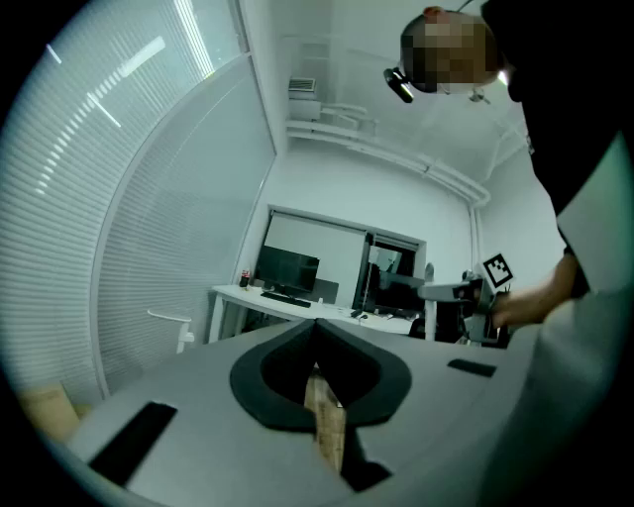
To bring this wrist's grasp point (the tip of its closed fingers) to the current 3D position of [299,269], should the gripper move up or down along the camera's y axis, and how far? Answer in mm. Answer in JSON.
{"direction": "down", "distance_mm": 143}

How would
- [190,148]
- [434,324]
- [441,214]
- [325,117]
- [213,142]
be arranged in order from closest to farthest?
[434,324] → [190,148] → [213,142] → [325,117] → [441,214]

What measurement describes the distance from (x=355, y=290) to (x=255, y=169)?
67.95 inches

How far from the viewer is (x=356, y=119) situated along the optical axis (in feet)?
4.949

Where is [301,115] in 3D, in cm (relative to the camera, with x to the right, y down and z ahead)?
(-16.9, -179.8, 157.8)

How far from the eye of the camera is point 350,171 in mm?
1898

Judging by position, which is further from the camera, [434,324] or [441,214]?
[441,214]

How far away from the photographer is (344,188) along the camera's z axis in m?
1.841

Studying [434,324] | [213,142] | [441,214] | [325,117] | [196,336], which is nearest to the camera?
[434,324]

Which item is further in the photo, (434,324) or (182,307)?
(182,307)

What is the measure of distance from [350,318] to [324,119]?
2.382 meters

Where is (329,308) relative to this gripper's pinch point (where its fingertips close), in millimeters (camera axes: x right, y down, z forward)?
(131, 490, 1215)

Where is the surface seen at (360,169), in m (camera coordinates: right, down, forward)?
(0.647, -1.140, 1.913)

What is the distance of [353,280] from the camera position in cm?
176.0

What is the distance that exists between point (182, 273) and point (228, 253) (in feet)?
1.642

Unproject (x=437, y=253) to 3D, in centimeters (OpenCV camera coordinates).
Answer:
(170.4, 5.4, 172.3)

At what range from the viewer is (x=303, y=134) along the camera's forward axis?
1.676 metres

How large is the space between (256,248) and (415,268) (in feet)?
7.090

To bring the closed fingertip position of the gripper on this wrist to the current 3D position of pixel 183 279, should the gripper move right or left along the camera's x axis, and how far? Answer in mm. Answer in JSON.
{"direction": "left", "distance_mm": 823}

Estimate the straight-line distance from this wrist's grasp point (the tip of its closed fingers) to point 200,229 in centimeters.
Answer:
105.4

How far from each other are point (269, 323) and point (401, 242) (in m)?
2.281

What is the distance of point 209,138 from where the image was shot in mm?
646

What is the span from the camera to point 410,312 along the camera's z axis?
1367mm

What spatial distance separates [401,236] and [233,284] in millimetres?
2075

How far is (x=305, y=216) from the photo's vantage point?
1.881 meters

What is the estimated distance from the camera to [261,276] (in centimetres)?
147.4

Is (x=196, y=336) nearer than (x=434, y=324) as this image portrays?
No
